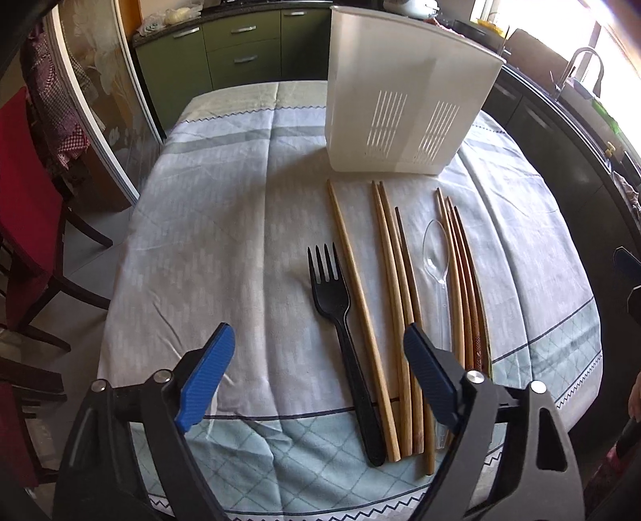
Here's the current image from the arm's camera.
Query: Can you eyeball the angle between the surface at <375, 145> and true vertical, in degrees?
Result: 2
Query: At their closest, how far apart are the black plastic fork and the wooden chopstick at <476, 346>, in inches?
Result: 3
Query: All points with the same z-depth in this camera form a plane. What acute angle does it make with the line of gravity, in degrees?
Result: 64
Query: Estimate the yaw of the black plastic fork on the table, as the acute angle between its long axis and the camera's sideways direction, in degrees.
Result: 76
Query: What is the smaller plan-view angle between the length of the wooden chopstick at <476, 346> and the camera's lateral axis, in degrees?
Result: 85
